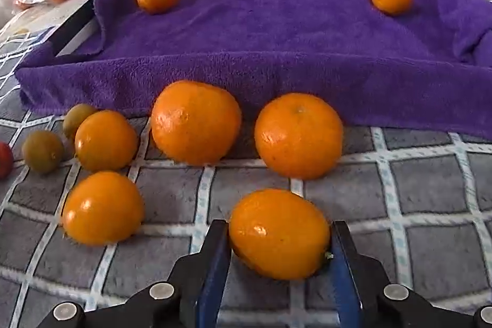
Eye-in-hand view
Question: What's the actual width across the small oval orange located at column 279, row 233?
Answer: It measures about 0.036 meters.

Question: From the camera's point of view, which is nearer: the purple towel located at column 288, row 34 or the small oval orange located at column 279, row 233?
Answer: The small oval orange is nearer.

